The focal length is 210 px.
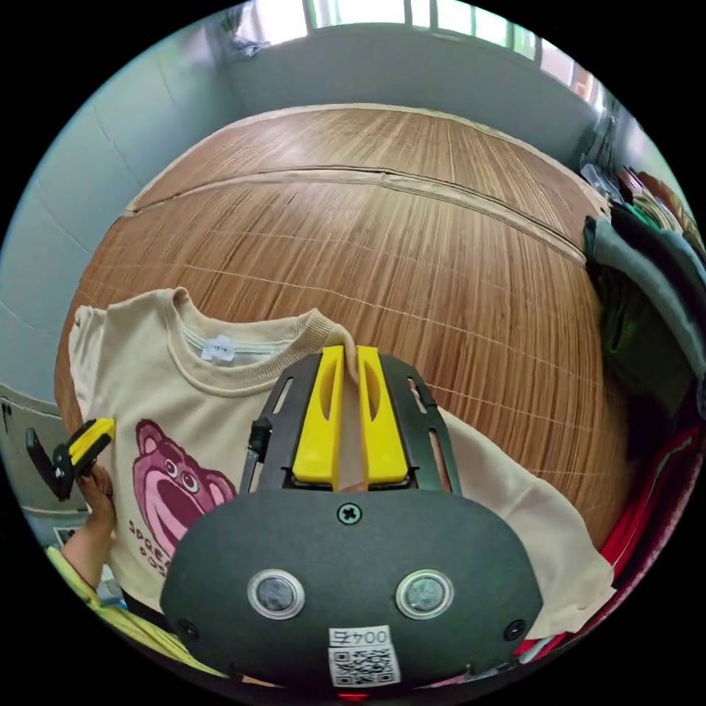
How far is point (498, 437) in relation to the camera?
13.4 cm

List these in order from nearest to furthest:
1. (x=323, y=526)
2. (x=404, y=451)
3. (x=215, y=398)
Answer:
(x=323, y=526)
(x=404, y=451)
(x=215, y=398)

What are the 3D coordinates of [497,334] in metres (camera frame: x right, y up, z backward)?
(0.127, 0.021, -0.155)

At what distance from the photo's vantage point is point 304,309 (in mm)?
171

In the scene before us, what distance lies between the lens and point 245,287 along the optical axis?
7.16 inches

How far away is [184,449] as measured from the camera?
14.3 centimetres

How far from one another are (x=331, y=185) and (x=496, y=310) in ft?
0.828

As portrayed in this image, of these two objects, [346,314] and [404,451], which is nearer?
[404,451]

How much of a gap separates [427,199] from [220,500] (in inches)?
15.29

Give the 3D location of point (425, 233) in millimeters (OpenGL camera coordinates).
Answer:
(75, 132, -185)

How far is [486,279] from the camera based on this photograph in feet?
0.550

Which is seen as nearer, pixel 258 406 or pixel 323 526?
pixel 323 526

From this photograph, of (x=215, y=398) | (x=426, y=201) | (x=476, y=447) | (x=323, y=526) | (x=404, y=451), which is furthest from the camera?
(x=426, y=201)

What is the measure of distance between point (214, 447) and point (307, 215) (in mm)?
258

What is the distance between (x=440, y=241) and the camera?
181mm

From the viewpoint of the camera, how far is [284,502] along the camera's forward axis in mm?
47

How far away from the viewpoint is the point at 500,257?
173mm

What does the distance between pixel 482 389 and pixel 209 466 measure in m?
0.241

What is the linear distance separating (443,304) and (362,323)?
73mm

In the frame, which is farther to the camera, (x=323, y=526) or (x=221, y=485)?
(x=221, y=485)

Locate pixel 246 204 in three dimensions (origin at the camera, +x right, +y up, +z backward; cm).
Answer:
(-15.3, 22.0, -22.0)

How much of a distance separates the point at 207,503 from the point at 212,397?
102 millimetres

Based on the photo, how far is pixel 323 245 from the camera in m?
0.188
